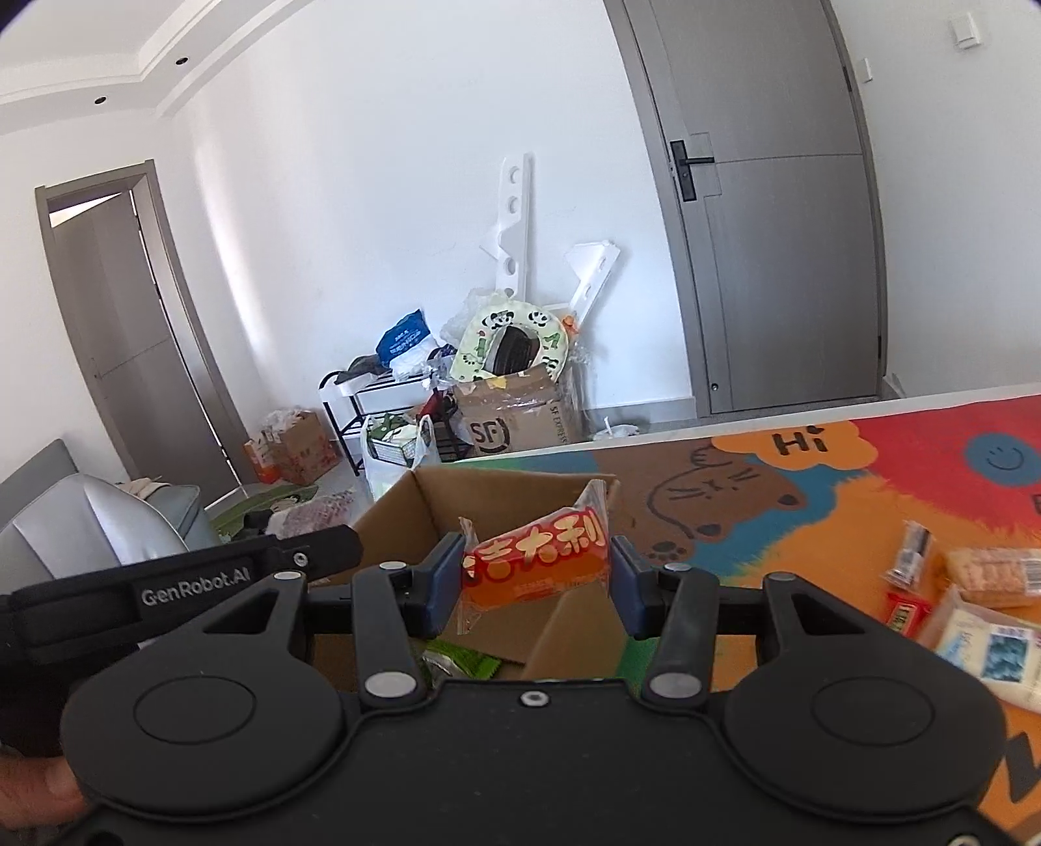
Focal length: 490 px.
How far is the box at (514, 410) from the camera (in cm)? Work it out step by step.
Actual size ≈ 41.5 cm
Edges: (465, 418), (574, 401)
Size in the image = sqrt((574 - 465)^2 + (418 - 401)^2) = 110 px
Distance = focal length * actual size / size in the image = 490 * 41.5 / 110 = 184.9 cm
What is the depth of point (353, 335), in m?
2.137
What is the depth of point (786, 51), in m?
1.163
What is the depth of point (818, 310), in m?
1.604
